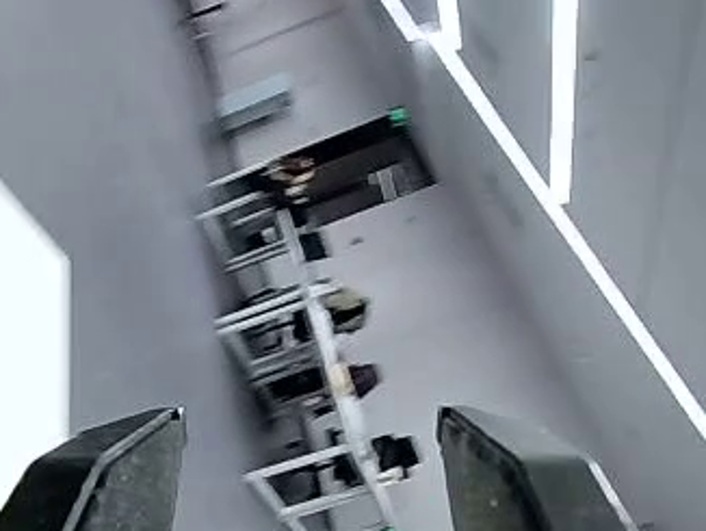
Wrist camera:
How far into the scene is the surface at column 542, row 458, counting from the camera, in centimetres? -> About 7.1 cm
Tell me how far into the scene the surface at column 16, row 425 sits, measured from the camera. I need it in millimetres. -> About 492 mm
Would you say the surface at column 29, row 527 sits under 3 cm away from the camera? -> No
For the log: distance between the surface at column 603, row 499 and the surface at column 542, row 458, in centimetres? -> About 0.8 cm
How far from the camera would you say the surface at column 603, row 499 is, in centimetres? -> About 6.4 cm
